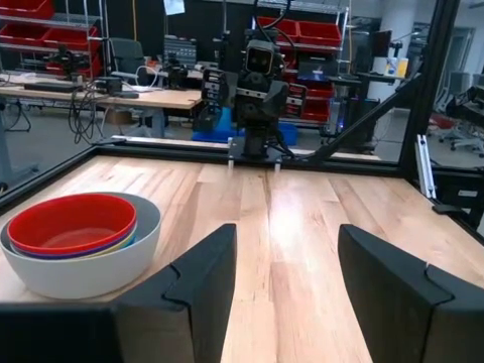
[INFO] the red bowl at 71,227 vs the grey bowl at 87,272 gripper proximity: The grey bowl.
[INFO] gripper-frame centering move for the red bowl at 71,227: Left 23.5 cm and down 12.4 cm.
